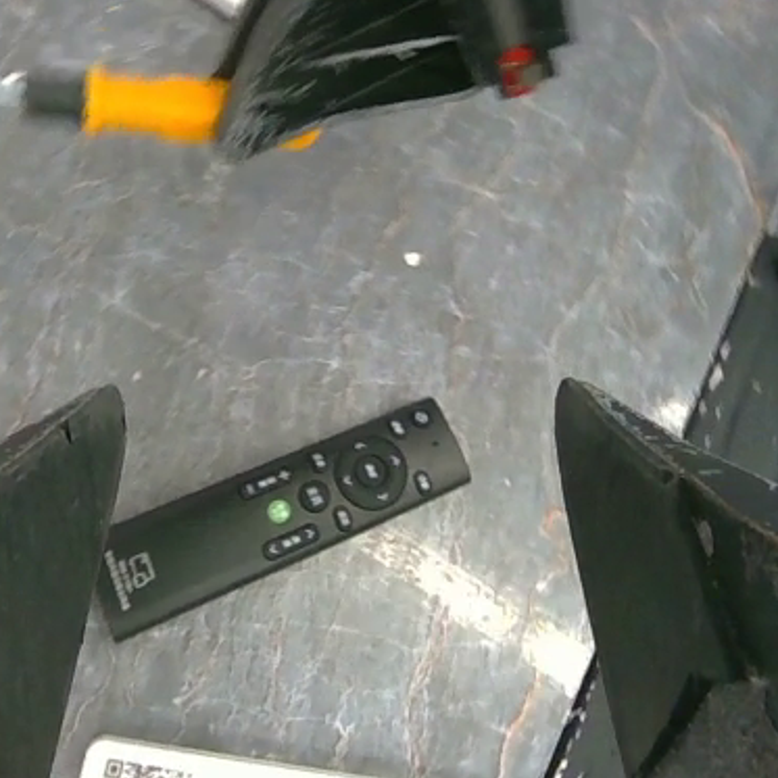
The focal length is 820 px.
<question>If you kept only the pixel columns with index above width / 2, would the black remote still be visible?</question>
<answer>no</answer>
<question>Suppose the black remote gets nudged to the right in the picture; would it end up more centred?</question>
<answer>yes</answer>
